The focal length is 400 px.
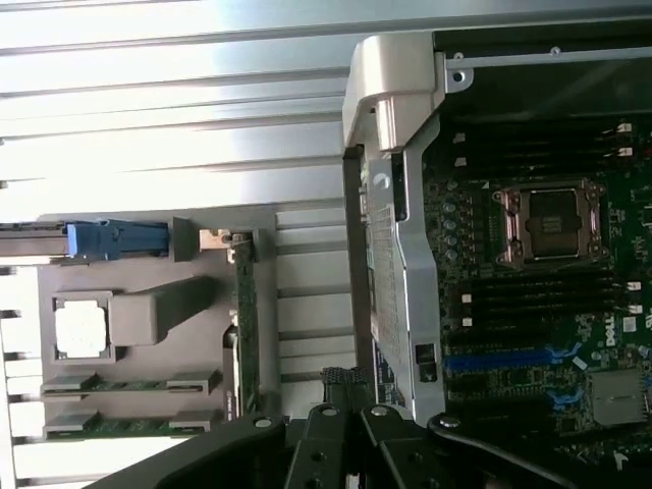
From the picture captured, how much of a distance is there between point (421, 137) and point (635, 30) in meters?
0.121

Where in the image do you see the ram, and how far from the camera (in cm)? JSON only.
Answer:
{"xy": [127, 385], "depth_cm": 35.5}

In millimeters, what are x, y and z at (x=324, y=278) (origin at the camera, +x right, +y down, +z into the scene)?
(0, 27, 372)

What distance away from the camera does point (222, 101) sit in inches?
14.46

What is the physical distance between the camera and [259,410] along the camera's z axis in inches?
13.72

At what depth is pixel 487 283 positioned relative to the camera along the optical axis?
0.354m

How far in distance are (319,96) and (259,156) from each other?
7.8cm

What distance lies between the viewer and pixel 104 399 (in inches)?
14.32

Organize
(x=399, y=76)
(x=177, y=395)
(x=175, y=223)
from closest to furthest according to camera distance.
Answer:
(x=399, y=76)
(x=175, y=223)
(x=177, y=395)

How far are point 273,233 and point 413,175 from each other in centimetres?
17.9

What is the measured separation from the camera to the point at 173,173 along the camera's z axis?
1.207 ft

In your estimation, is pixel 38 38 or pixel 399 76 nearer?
pixel 399 76

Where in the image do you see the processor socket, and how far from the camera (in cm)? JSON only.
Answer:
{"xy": [550, 218], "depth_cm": 35.2}

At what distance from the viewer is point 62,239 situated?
214 mm

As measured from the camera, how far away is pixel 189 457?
0.082 metres

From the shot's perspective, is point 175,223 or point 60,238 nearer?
point 60,238

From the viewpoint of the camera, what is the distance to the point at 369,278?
34.9cm

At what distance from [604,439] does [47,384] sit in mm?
499

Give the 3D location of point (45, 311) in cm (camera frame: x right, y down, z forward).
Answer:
(-25.5, 5.6, 36.2)
